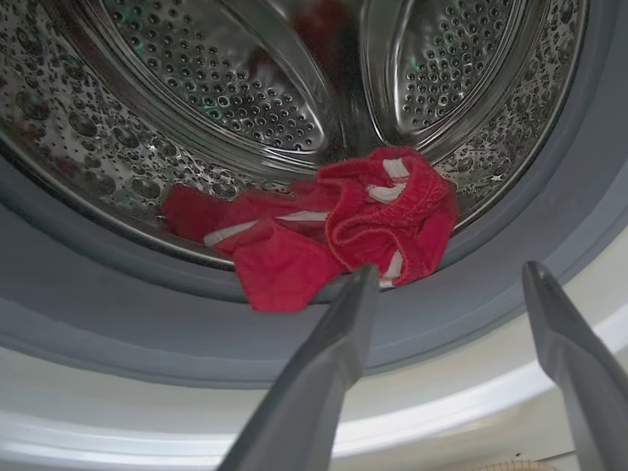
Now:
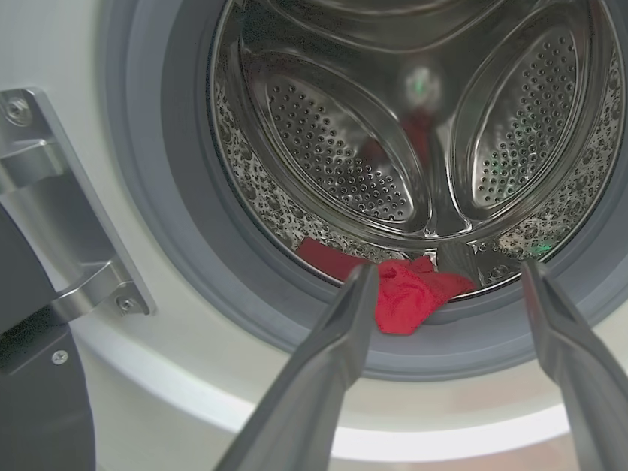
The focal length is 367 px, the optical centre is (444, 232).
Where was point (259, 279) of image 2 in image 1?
[58, 284]
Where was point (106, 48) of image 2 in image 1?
out of view
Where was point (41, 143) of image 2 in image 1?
out of view
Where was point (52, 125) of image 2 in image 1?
out of view
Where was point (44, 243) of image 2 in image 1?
out of view
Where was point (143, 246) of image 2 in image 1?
out of view
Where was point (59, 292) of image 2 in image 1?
out of view
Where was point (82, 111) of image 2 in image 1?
out of view
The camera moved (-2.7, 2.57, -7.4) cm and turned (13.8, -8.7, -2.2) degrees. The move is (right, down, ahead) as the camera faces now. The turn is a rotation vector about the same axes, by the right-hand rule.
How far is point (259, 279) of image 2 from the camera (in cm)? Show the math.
Match in image 1: (58, 284)
Lens distortion: too large to triangulate
Estimated depth ≈ 25.0 cm
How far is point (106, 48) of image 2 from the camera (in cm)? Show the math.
Match in image 1: out of view, so can't triangulate
Estimated depth ≈ 16.9 cm
